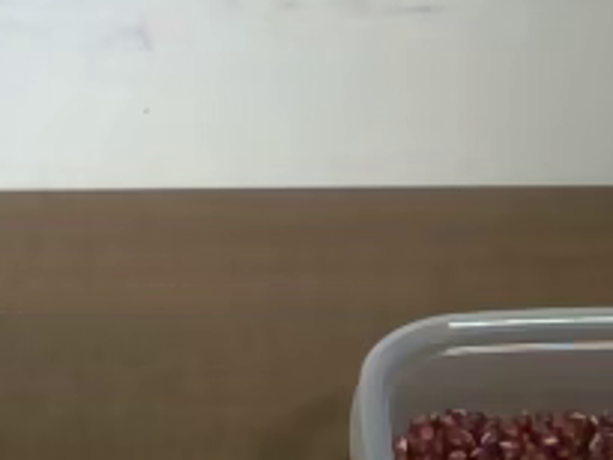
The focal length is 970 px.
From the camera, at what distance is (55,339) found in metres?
0.468

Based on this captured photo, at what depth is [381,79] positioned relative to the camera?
23.71 inches

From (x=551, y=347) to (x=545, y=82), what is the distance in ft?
1.011

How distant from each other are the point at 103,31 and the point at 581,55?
288 mm

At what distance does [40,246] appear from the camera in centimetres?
55.8

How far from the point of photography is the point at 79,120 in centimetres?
61.5

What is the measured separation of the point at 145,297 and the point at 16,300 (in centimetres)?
6.5

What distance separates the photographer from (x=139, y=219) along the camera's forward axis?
59.0 cm

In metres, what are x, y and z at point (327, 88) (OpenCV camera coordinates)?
(0.014, -0.086, 0.604)

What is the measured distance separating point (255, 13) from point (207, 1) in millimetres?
28

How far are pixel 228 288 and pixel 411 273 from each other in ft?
0.321

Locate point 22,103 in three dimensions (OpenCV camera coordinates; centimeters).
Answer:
(-17.1, -7.6, 61.0)

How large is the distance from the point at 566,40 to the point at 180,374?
0.319m

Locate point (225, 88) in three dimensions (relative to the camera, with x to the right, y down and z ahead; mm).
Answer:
(-48, -86, 605)

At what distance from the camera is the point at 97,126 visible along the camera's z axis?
61.6 cm

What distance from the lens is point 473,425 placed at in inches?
12.93

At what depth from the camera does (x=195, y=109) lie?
611mm

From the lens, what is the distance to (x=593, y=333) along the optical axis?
1.088ft
